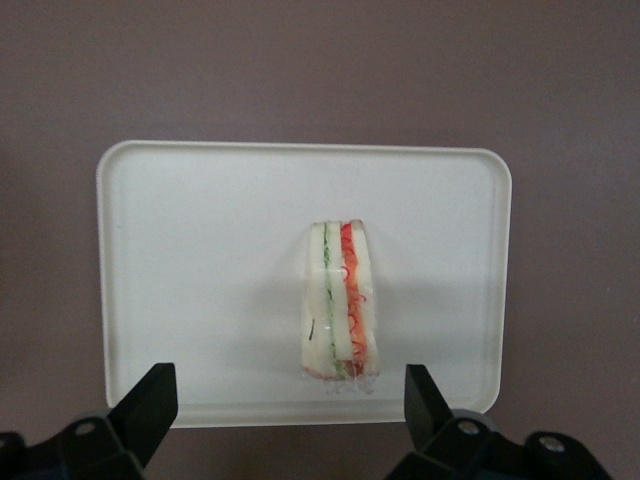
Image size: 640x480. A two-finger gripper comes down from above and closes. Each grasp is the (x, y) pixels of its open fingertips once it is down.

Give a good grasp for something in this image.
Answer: [[292, 302], [382, 295]]

